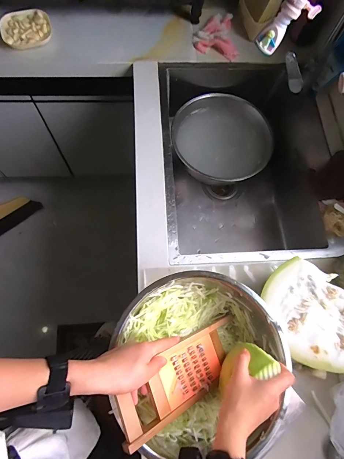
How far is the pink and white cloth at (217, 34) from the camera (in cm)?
84.9
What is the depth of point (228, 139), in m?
0.834
